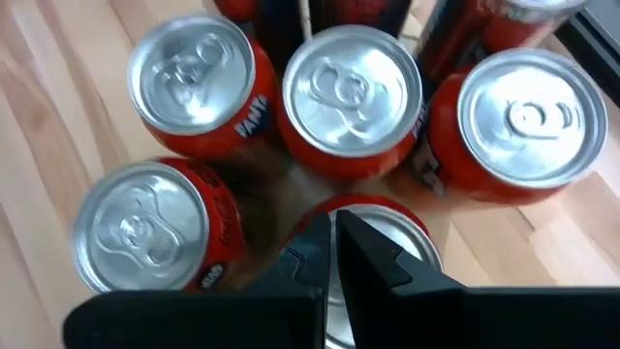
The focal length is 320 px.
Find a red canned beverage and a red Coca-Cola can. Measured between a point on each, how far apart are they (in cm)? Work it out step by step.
Red canned beverage: at (203, 86), depth ~ 12.9 cm
Red Coca-Cola can: at (511, 143), depth ~ 11.7 cm
Gap in the image plane ~ 12.1 cm
Depth gap = 12.9 - 11.7 = 1.2 cm
Distance = sqrt(gap in the image plane**2 + depth gap**2) = sqrt(12.1**2 + 1.2**2) = 12.2 cm
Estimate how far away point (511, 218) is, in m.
0.270
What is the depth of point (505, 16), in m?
0.123
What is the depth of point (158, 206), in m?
0.120
